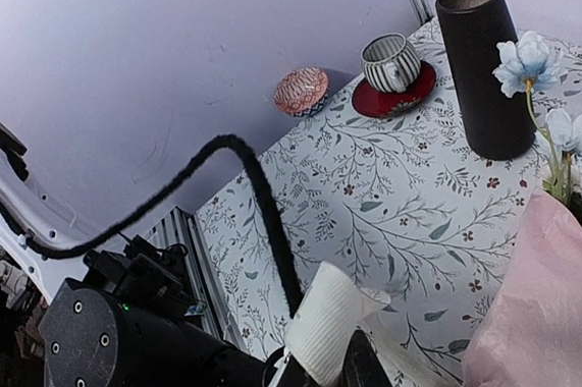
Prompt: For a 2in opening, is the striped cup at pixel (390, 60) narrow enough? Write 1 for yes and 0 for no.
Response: 0

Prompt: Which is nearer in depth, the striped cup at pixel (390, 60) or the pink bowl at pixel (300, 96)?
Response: The striped cup

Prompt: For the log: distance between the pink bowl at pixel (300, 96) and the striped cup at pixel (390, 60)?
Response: 0.213m

